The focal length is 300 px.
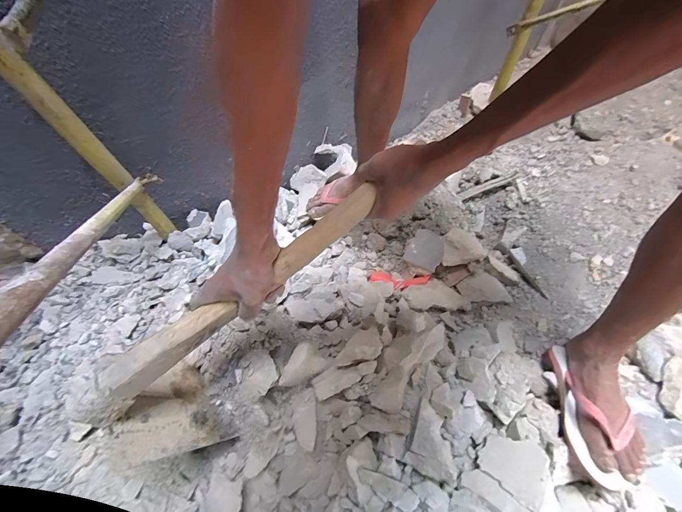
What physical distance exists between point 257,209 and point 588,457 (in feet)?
2.169

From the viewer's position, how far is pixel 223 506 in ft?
1.564

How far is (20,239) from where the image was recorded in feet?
2.206

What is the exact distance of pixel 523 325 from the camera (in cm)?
69.1

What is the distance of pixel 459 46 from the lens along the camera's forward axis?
1054mm

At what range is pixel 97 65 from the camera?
0.571 metres

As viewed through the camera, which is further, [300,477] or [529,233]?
[529,233]

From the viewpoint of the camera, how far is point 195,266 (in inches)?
28.93

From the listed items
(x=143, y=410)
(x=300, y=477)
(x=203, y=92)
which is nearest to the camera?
(x=143, y=410)

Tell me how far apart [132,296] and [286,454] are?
0.499 m

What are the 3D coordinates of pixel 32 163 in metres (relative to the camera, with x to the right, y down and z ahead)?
(-0.607, -0.182, 0.597)

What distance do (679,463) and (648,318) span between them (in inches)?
11.18

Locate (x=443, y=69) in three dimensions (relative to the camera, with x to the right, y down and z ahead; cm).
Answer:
(36.5, -66.4, 108.3)

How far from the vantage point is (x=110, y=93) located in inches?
23.75

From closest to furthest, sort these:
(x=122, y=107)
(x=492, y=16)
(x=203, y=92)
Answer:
1. (x=122, y=107)
2. (x=203, y=92)
3. (x=492, y=16)

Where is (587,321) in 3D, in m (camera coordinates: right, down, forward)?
(0.541, 0.143, 0.666)

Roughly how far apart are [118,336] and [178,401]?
10.12 inches

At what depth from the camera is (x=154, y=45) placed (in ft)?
1.962

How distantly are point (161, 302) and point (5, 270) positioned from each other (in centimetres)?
40.6

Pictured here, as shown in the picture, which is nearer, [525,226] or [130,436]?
[130,436]

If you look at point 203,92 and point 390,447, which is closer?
point 390,447

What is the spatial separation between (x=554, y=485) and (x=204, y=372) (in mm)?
648

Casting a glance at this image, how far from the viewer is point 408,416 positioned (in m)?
0.546
